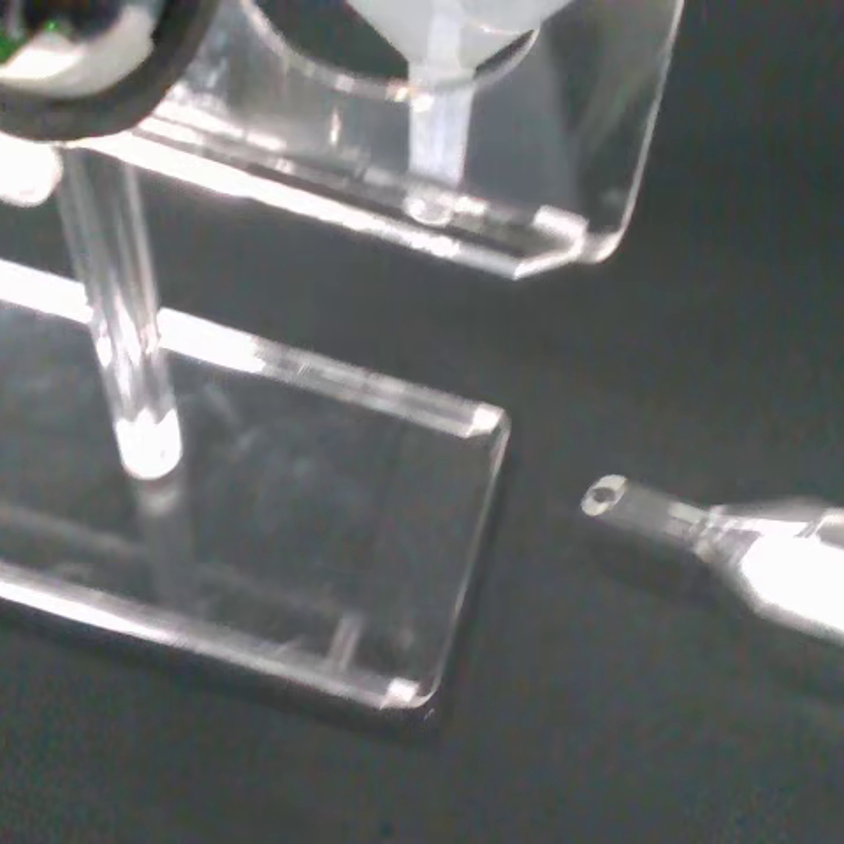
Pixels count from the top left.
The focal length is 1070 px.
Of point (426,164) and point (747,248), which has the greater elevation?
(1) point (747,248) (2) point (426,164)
(2) point (426,164)

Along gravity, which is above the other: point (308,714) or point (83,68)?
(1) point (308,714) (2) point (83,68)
(2) point (83,68)

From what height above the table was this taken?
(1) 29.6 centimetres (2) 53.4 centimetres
(1) 29.6 centimetres

